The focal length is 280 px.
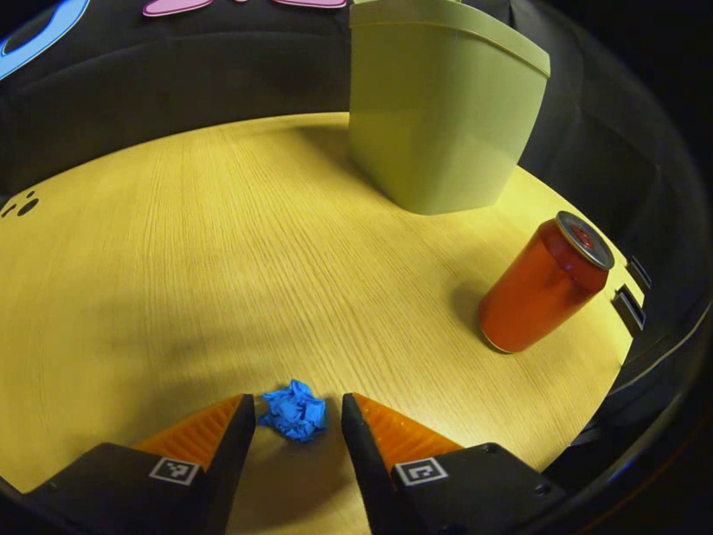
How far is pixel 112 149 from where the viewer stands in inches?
12.57

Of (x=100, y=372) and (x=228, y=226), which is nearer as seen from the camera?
(x=100, y=372)

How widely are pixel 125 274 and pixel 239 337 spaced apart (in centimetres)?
12.5

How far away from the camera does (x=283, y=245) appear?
227 millimetres

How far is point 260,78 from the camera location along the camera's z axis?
1.205 ft

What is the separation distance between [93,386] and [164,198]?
0.237m

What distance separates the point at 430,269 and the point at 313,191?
15.6cm

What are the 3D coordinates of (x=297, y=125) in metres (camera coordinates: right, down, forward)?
(-0.094, -0.297, 0.442)

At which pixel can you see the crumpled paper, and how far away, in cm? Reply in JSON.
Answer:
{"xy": [292, 410], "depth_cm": 12.6}

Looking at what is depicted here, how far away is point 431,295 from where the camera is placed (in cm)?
22.0

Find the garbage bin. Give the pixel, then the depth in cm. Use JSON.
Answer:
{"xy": [437, 104], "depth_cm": 20.1}

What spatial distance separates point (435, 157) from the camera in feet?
0.792

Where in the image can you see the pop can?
(545, 284)

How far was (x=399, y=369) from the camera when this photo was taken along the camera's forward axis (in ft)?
0.562

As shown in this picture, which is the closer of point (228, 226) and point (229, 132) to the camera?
point (228, 226)

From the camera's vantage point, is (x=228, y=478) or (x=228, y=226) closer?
(x=228, y=478)

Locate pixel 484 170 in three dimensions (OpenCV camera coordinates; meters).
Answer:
(0.148, -0.121, 0.272)

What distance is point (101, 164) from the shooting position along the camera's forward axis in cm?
29.2

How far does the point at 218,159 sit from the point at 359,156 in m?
0.192

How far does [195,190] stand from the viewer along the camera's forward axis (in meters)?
0.264
